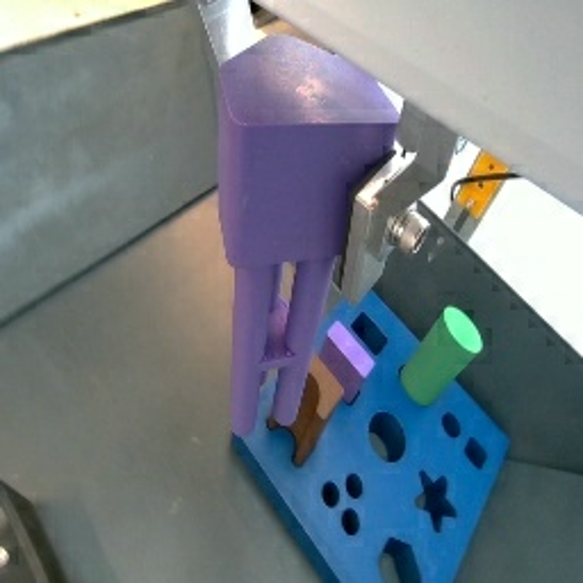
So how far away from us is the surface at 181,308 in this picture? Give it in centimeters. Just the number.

47.7

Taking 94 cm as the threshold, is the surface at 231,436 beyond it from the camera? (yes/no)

No

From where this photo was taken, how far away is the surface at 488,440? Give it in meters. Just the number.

0.409

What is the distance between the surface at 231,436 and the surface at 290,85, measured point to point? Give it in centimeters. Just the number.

34.8

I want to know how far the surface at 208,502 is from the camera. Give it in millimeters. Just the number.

379

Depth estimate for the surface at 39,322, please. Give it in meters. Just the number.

0.435

